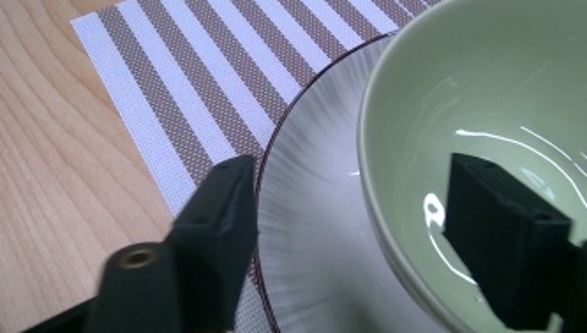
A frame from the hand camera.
- the spot at <453, 289> vs the spot at <191, 46> farther: spot at <191, 46>
- camera distance the spot at <83, 263> minus the spot at <226, 184> (centimetres): 7.7
- measured distance the spot at <226, 184> to the spot at <191, 46> (centimetres): 14.8
- the spot at <429, 57> distance from viewpoint (centimetres): 13.1
- depth of the spot at <559, 48> (centimetres): 13.2
